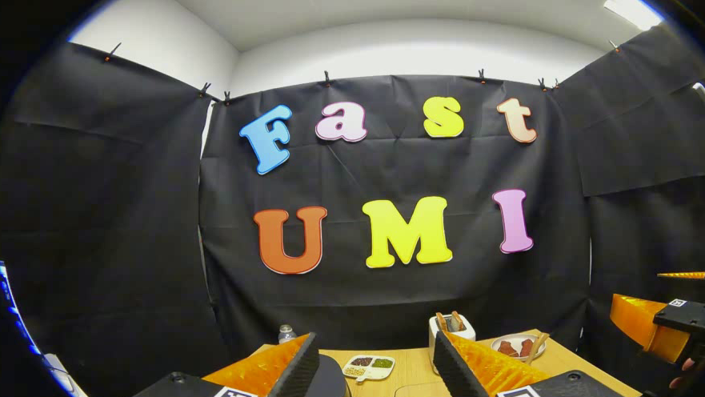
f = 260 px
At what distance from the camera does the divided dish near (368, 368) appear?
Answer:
0.598 m
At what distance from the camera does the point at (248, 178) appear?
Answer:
1.034 m
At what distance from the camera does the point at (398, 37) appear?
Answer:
1.189 m
